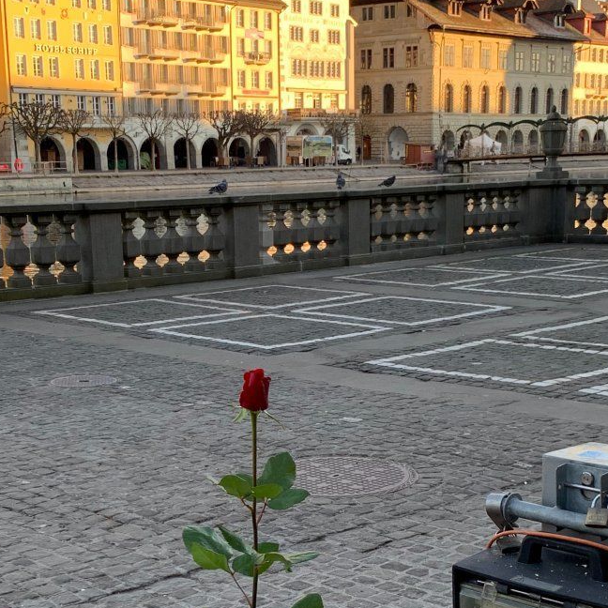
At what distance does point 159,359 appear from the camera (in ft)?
31.0

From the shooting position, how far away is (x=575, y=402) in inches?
305

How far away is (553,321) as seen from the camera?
11.6 metres

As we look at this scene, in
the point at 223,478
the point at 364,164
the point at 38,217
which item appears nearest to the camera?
the point at 223,478

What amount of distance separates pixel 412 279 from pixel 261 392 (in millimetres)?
13424

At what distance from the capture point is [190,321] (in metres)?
11.7

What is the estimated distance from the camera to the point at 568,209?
69.8 ft

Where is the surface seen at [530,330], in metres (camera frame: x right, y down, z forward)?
(2.37, 0.28, 10.99)

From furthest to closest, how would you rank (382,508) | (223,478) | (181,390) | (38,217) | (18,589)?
(38,217), (181,390), (382,508), (18,589), (223,478)

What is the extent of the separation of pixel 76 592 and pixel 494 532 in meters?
1.96

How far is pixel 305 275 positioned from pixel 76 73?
188 feet

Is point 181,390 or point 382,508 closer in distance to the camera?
point 382,508

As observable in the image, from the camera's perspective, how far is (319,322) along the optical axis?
38.1 feet

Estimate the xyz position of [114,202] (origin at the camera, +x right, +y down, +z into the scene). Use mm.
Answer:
(-2629, -1415, 14331)

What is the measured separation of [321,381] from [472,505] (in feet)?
10.7

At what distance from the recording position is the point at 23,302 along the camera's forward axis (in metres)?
13.2

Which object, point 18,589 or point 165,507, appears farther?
point 165,507

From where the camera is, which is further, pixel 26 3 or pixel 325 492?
pixel 26 3

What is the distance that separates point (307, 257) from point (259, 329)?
5570 mm

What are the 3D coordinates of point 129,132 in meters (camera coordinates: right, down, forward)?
(-12.17, -11.97, 71.90)

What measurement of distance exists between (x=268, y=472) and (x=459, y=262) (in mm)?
15646

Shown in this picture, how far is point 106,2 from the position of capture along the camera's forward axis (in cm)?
7055

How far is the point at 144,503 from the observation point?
5.43 m
